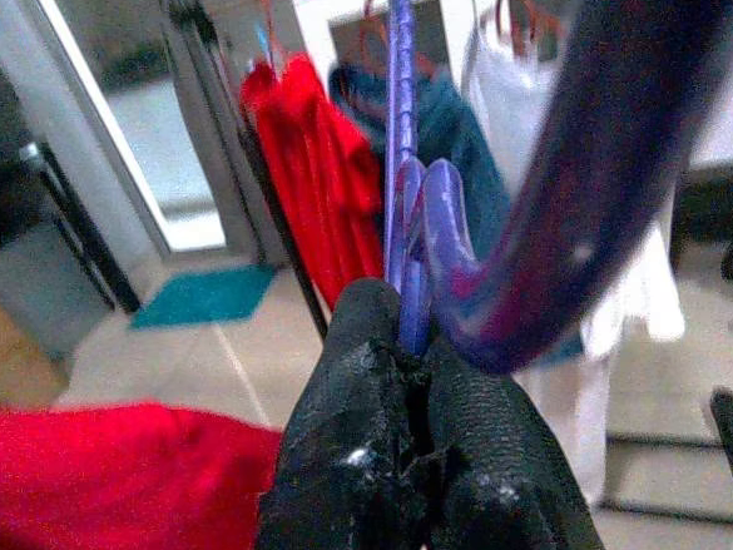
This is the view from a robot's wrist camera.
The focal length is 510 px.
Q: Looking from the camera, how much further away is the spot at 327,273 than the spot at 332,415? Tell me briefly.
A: Around 66.0 cm, I think.
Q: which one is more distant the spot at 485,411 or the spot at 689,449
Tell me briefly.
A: The spot at 689,449 is more distant.
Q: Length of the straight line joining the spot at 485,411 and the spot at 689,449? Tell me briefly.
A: Best guess: 104.9 cm.
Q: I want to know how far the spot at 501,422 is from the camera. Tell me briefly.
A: 6.2 cm or so.
